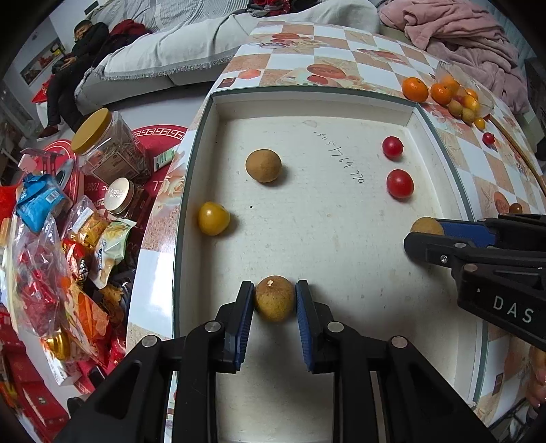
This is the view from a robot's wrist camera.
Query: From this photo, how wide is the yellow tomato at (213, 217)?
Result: 21 millimetres
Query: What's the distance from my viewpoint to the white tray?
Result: 142 millimetres
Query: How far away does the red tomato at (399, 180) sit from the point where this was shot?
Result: 134 millimetres
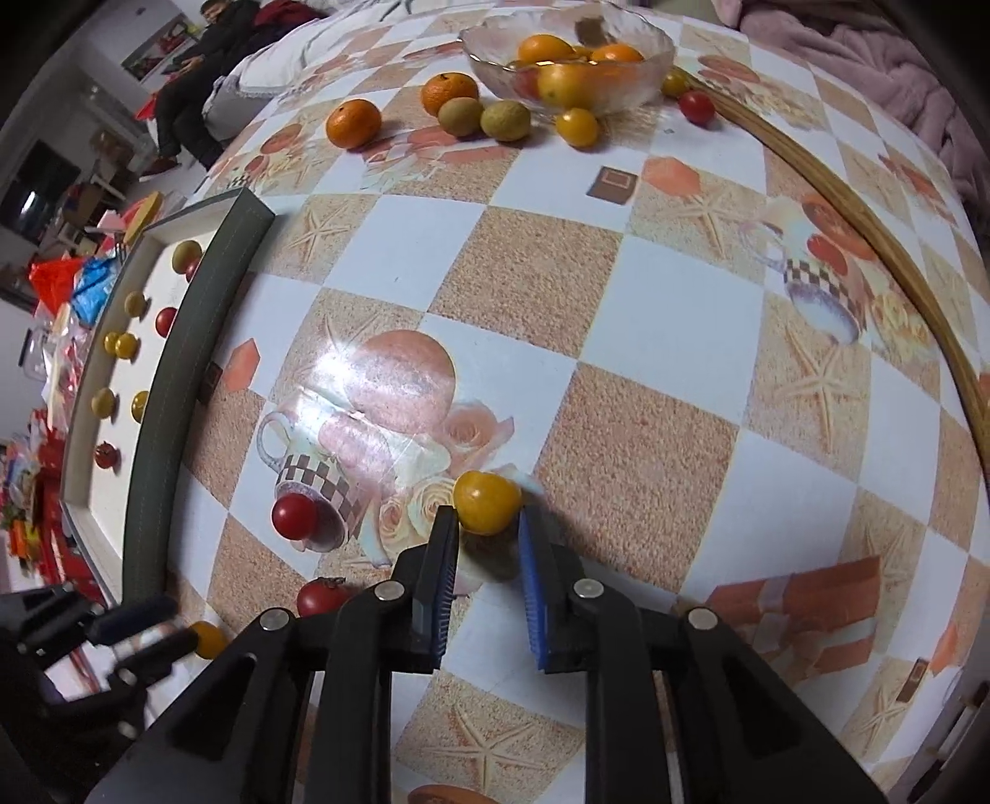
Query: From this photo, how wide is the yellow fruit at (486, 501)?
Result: 21 millimetres
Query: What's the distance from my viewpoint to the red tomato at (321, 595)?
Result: 123 millimetres
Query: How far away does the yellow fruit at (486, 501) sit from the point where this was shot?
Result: 116 millimetres
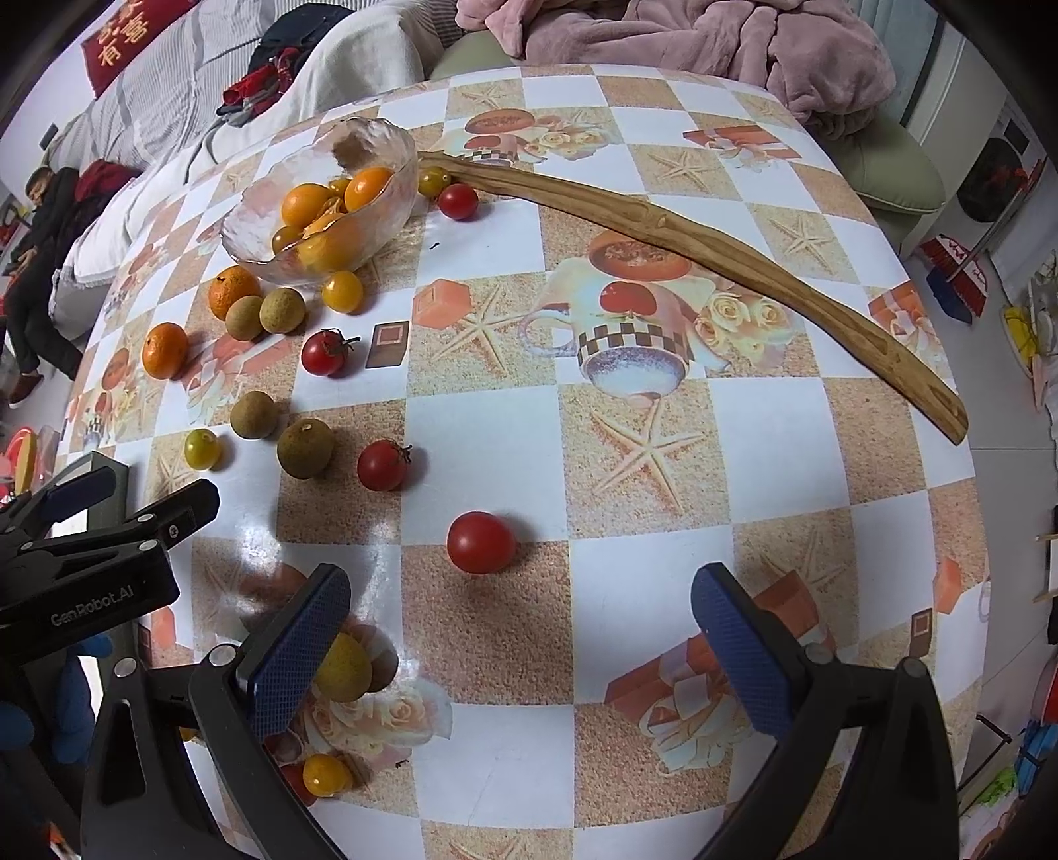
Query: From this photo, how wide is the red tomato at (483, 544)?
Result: 24 millimetres
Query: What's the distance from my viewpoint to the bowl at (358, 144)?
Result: 199 millimetres
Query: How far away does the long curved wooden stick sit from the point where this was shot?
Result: 182 millimetres
